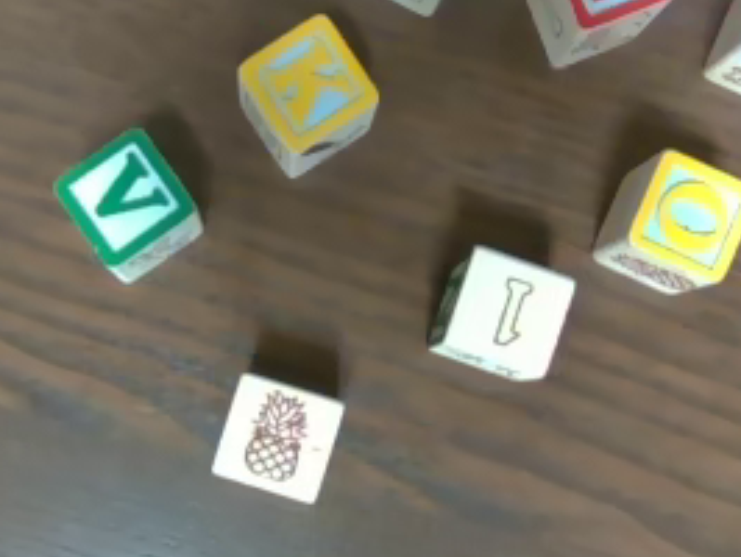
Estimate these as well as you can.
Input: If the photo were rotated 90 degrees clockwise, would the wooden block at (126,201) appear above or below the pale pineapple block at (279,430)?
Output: Above.
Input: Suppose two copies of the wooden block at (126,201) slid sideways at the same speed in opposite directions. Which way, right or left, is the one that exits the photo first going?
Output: Left.
